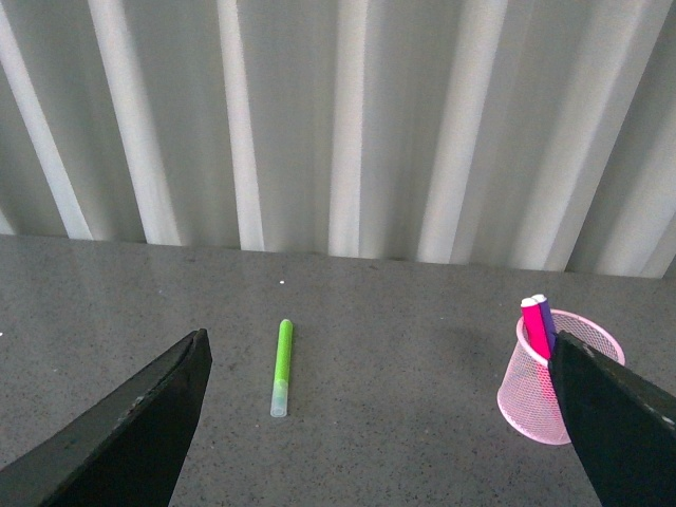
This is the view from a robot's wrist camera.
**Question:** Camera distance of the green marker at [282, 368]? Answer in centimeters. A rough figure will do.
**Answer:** roughly 45 cm

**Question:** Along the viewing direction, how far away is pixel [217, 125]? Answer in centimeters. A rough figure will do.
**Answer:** roughly 61 cm

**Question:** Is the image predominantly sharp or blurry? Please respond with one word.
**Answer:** Sharp

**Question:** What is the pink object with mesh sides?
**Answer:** A mesh pen holder

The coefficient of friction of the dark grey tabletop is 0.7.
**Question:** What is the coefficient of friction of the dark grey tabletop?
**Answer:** The coefficient of friction of the dark grey tabletop is 0.7.

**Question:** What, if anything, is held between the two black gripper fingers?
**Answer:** Nothing

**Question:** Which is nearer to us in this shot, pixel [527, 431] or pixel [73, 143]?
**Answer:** pixel [527, 431]

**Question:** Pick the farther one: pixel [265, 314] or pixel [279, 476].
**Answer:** pixel [265, 314]

